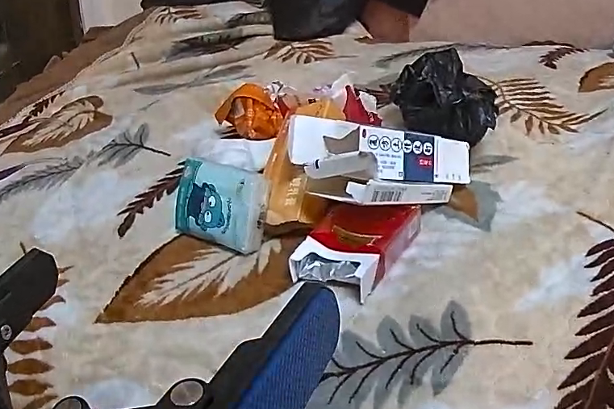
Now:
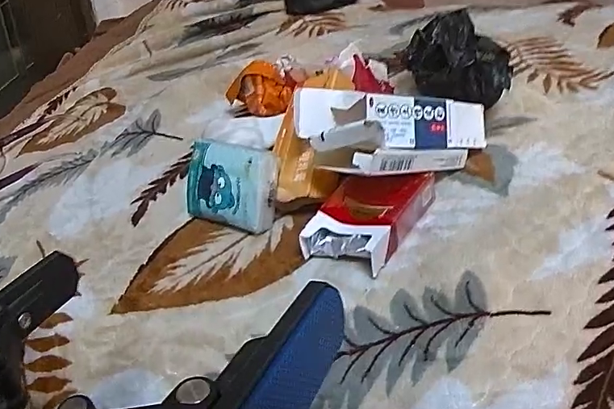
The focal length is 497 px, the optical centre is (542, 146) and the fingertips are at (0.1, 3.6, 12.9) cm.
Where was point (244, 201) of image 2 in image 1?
[234, 221]
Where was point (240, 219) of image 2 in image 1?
[229, 238]
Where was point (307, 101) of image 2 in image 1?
[301, 128]
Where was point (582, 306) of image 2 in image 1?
[563, 337]
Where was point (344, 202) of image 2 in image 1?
[333, 229]
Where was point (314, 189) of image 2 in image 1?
[304, 214]
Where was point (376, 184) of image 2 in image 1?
[365, 213]
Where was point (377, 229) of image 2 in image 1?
[366, 257]
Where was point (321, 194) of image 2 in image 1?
[310, 220]
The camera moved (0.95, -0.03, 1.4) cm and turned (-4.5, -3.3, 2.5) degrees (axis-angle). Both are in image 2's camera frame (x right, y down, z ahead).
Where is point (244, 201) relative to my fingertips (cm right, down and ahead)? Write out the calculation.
Match in image 1: (234, 221)
Lens distortion: too large to triangulate
Depth ≈ 28.1 cm
Right of the camera ≈ -19.5 cm
Down from the camera ≈ 3.6 cm
Offset = (right, down, depth) - fingertips = (-19.5, 3.6, 28.1) - (0.1, 3.6, 12.9) = (-19.6, 0.0, 15.2) cm
Would the fingertips close on that exact spot? no
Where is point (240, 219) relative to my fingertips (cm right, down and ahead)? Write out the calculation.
Match in image 1: (229, 238)
Lens distortion: too large to triangulate
Depth ≈ 28.2 cm
Right of the camera ≈ -19.9 cm
Down from the camera ≈ 4.8 cm
Offset = (right, down, depth) - fingertips = (-19.9, 4.8, 28.2) - (0.1, 3.6, 12.9) = (-20.0, 1.2, 15.3) cm
Would the fingertips close on that exact spot? no
